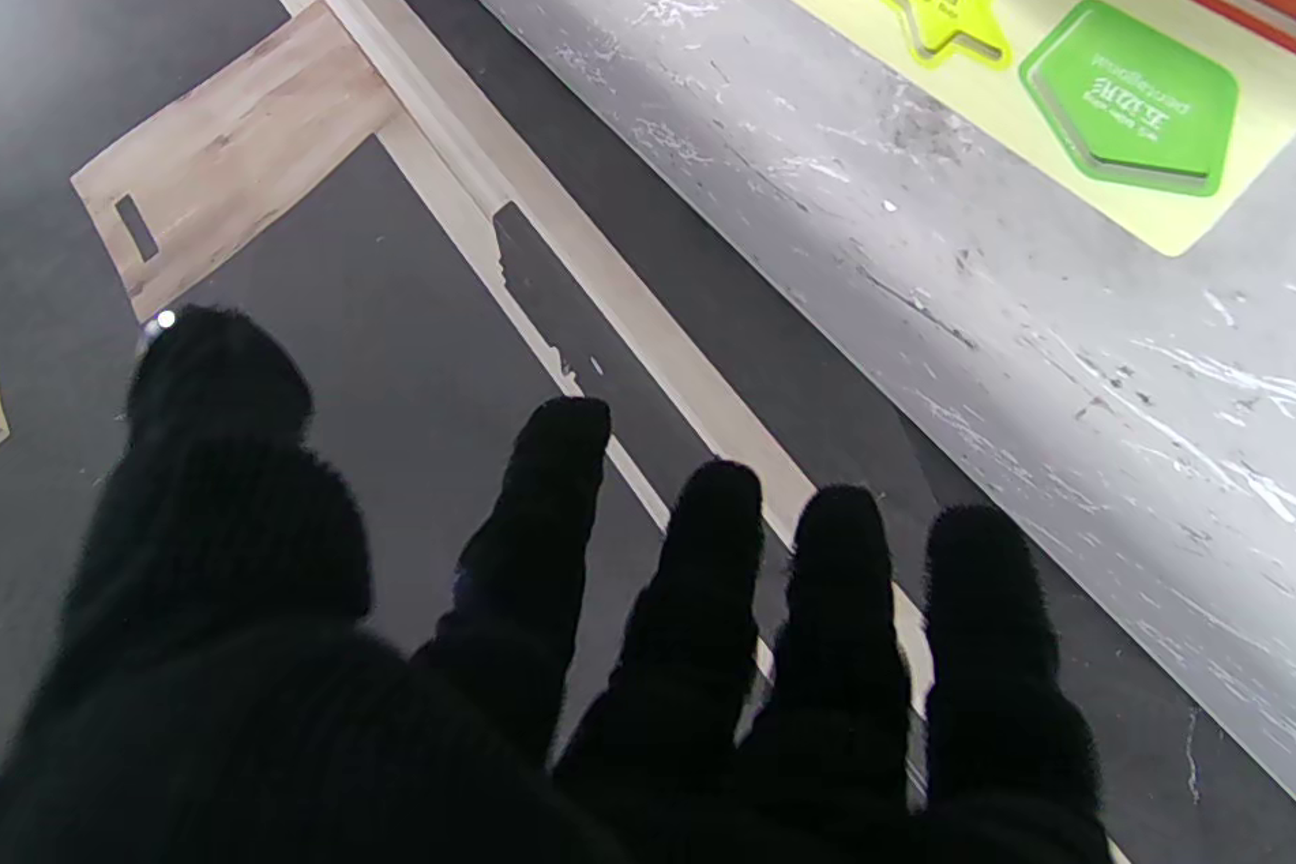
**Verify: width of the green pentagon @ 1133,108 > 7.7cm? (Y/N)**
N

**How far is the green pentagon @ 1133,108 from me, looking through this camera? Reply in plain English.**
The green pentagon @ 1133,108 sits 16.2cm from the camera.

